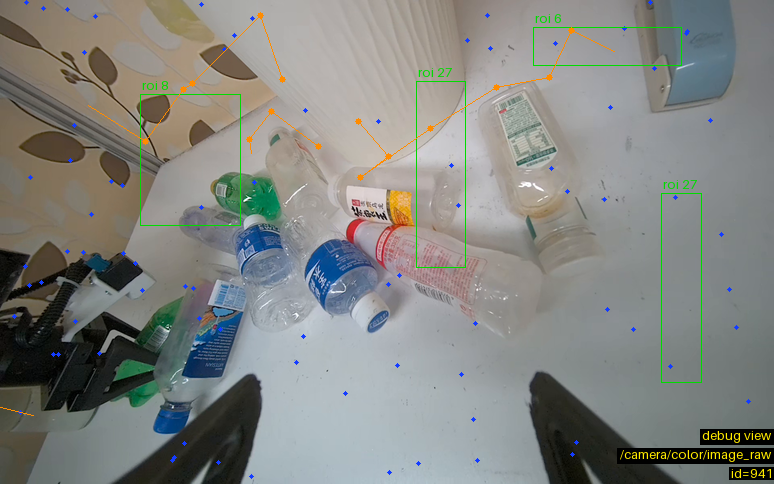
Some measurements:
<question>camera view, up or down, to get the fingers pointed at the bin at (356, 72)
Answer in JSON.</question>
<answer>{"estimate": "up"}</answer>
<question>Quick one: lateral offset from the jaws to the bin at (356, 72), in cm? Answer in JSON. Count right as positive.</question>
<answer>{"right_cm": -3.4}</answer>
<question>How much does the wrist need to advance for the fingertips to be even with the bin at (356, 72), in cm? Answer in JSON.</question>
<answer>{"estimate_cm": 22.6}</answer>
